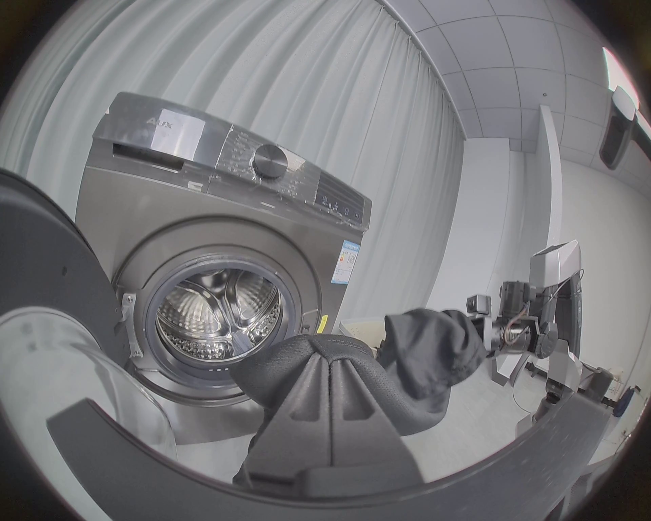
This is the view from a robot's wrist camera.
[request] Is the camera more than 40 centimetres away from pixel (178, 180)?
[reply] No
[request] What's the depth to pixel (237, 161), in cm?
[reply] 24 centimetres
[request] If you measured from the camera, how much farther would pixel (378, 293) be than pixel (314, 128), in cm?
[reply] 63 centimetres
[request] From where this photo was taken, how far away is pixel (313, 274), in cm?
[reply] 41 centimetres
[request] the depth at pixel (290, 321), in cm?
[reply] 40 centimetres
